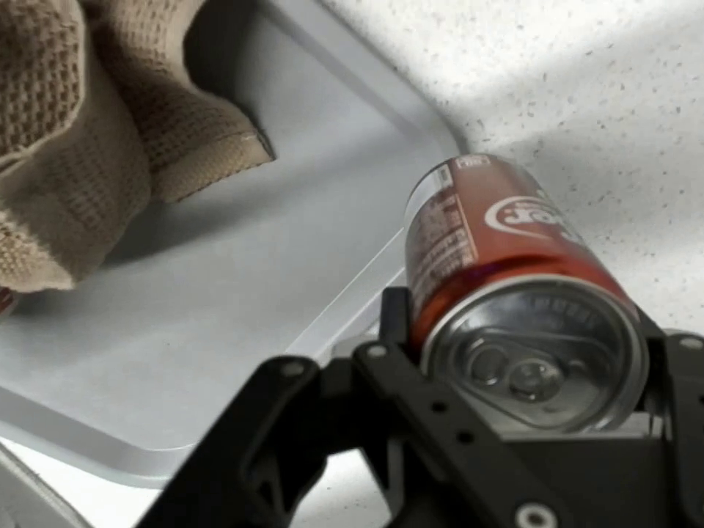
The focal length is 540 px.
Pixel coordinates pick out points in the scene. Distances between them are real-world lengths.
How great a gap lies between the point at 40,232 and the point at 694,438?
19.9cm

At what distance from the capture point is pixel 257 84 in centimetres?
24.5

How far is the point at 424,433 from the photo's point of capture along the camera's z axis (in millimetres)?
87

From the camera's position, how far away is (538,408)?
0.454 feet

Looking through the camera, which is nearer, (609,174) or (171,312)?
(609,174)

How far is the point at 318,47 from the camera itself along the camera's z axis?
0.23m

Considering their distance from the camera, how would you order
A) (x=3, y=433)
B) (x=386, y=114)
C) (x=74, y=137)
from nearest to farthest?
(x=74, y=137), (x=386, y=114), (x=3, y=433)

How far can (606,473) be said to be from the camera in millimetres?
83

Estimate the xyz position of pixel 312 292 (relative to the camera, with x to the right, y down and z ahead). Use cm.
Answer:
(-2.1, 1.6, 29.9)

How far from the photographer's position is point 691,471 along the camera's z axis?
0.237 feet

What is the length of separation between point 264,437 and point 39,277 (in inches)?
7.19

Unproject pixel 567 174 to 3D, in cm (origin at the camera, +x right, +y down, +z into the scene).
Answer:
(11.0, -4.6, 26.4)

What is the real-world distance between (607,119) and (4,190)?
0.25m

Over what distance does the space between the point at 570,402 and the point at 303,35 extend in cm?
17.9

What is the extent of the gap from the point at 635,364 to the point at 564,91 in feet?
0.53

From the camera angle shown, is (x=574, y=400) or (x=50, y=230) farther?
(x=50, y=230)

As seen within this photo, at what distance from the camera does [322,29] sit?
0.22 metres

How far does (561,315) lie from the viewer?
0.13 metres

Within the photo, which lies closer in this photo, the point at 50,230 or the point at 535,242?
the point at 535,242

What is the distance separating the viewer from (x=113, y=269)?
0.29 metres

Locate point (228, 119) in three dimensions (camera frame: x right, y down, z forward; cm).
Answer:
(-5.4, -6.5, 24.4)

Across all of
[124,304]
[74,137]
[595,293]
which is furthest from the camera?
[124,304]

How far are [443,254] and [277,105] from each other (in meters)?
0.14
